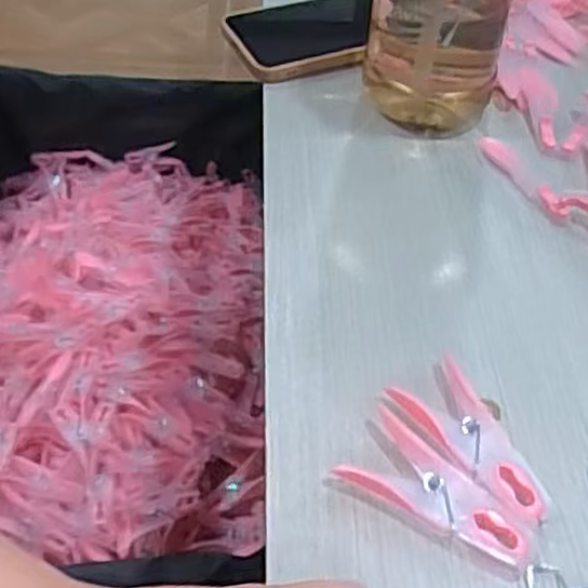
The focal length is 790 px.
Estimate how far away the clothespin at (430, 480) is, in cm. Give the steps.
Endpoints: (371, 429), (529, 547)
True span ≈ 7.7 cm
Apparent span = √((529 − 371)² + (547 − 429)²) = 197 px
Depth = focal length × true span / apparent span = 790 × 7.7 / 197 = 30.9 cm
